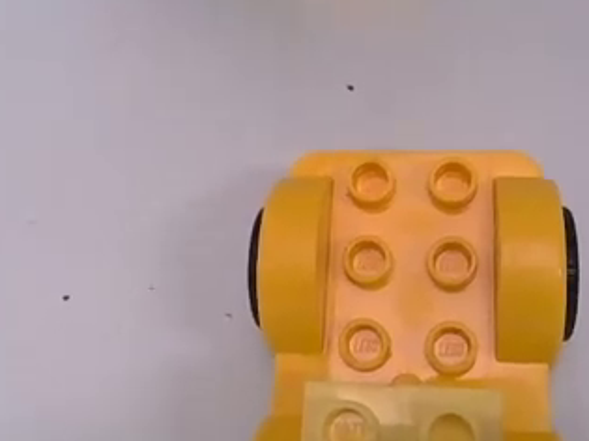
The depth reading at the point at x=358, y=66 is 18.0 cm.
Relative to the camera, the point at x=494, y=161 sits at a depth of 14.4 cm.
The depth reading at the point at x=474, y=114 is 17.0 cm.
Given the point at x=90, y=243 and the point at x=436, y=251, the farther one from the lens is the point at x=90, y=243.
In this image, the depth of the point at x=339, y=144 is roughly 17.5 cm.
